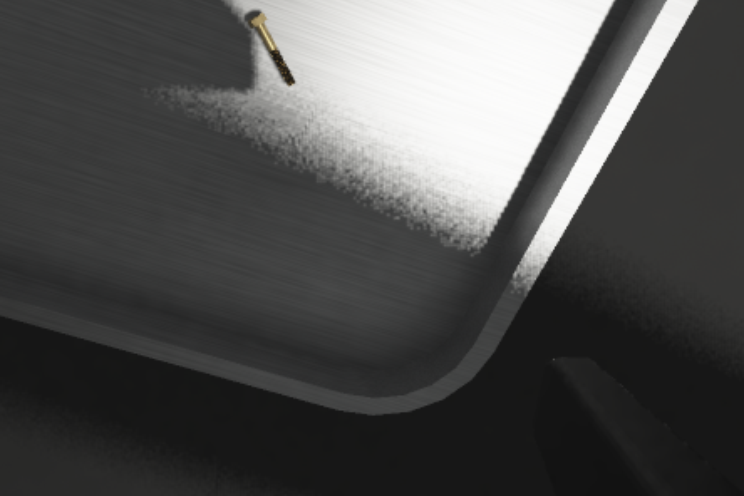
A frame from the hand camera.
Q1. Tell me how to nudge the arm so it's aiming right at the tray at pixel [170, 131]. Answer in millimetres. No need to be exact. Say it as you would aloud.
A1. Left: thirty-three millimetres; up: one millimetre

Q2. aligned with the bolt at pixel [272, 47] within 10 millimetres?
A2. No

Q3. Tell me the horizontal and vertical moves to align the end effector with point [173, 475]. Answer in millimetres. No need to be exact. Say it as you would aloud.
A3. Left: forty-three millimetres; down: one hundred forty-nine millimetres

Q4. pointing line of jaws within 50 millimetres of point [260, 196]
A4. Yes

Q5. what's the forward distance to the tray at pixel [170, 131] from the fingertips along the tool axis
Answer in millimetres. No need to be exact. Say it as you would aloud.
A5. One hundred twelve millimetres

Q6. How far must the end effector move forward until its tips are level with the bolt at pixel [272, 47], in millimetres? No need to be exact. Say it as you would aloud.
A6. One hundred ten millimetres

